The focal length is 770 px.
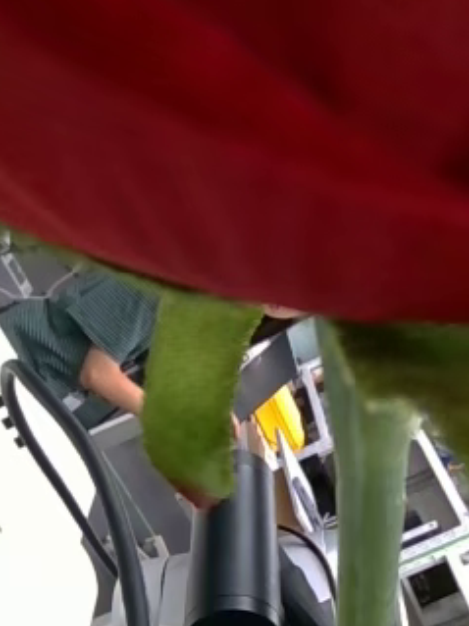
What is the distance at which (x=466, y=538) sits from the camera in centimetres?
362.7

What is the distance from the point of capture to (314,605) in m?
0.29

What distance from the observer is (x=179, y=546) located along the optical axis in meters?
3.83

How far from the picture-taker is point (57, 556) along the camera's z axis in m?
0.95
